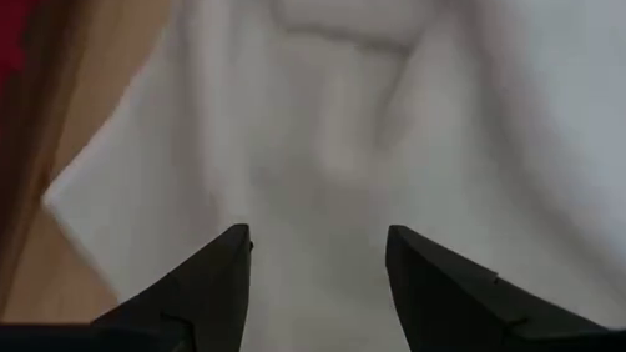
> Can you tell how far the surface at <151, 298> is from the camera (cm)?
Close to 6.3 centimeters.
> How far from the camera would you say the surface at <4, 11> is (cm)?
Around 15.3 centimeters.
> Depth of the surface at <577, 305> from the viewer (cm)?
About 14.7 centimeters from the camera.
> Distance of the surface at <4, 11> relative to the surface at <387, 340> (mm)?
About 196 millimeters apart.
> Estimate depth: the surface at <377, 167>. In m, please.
0.166 meters, roughly.
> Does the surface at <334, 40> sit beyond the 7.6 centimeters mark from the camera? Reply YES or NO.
YES.
